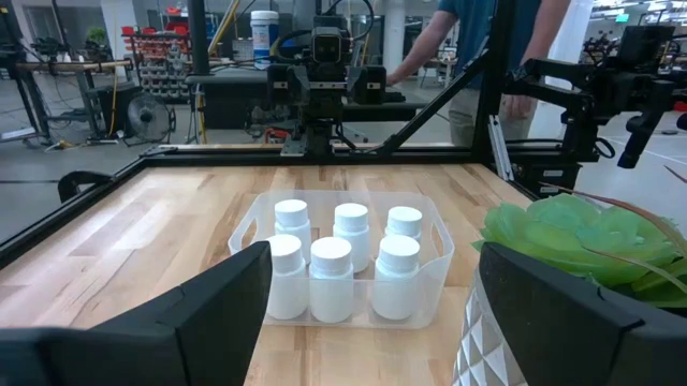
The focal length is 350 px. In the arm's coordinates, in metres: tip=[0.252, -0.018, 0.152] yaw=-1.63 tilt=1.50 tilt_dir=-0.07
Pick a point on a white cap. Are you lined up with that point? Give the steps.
White cap: at (292, 208)
Where the gripper would land if it went straight down: below the image
Error right in the image ≈ -0.068 m
Error up in the image ≈ 0.259 m
Image right, in the arm's axes = (cos(yaw), sin(yaw)) = (cos(-1.63), sin(-1.63)) = (-0.059, -0.998)
Image up, in the arm's axes = (-sin(yaw), cos(yaw)) = (0.998, -0.059)
Move = error right × image right + error up × image up = -0.068 × (-0.059, -0.998) + 0.259 × (0.998, -0.059) = (0.262, 0.053) m
New position = tip + move = (0.252, -0.018) + (0.262, 0.053) = (0.514, 0.035) m
Length of the move = √(0.262² + 0.053²) = 0.267 m
Lined up (within 0.02 m)? 0.267 ≥ 0.02, so no
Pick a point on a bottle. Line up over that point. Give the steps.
Bottle: at (330, 251)
Where the gripper would land if it went straight down: below the image
Error right in the image ≈ -0.023 m
Error up in the image ≈ 0.186 m
Image right, in the arm's axes = (cos(yaw), sin(yaw)) = (cos(-1.63), sin(-1.63)) = (-0.059, -0.998)
Image up, in the arm's axes = (-sin(yaw), cos(yaw)) = (0.998, -0.059)
Move = error right × image right + error up × image up = -0.023 × (-0.059, -0.998) + 0.186 × (0.998, -0.059) = (0.187, 0.012) m
New position = tip + move = (0.252, -0.018) + (0.187, 0.012) = (0.439, -0.006) m
Length of the move = √(0.187² + 0.012²) = 0.187 m
Already lined up (within 0.02 m)? 0.187 ≥ 0.02, so no
